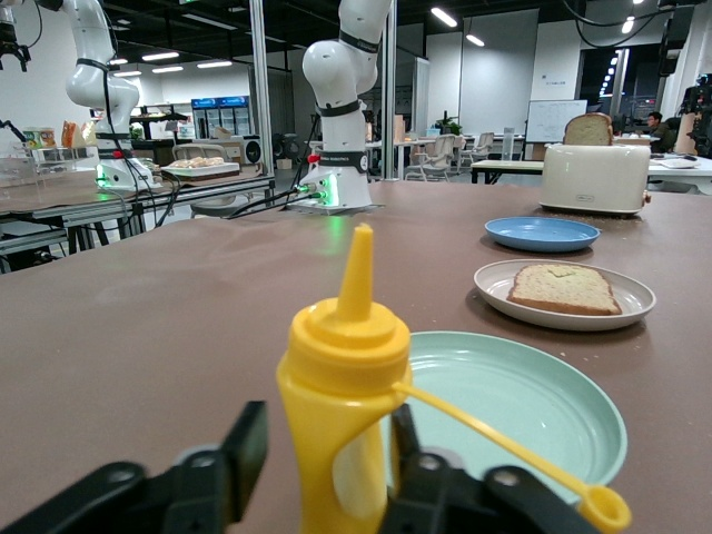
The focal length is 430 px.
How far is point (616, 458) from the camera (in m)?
0.246
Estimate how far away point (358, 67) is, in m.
1.033
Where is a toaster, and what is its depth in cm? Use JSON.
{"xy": [586, 178], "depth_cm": 102.8}
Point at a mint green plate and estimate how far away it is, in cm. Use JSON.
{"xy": [530, 395], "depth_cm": 32.8}
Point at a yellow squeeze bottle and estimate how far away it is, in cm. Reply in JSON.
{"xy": [342, 364], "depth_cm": 11.3}
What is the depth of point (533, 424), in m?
0.298
